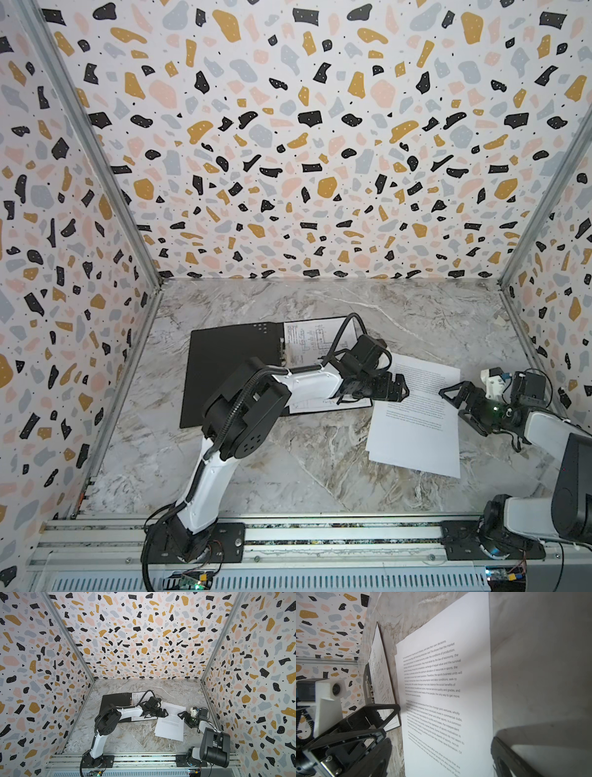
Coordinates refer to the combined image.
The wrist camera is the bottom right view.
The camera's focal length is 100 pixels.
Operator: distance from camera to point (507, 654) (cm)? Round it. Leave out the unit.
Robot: 8
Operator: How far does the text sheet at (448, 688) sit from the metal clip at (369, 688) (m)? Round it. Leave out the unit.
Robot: 0.43
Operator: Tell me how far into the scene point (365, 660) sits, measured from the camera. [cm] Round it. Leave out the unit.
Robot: 53
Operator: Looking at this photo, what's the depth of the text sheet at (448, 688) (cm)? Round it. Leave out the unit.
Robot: 13
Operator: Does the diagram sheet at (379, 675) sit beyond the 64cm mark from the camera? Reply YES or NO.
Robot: NO
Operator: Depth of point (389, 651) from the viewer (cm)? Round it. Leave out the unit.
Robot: 28
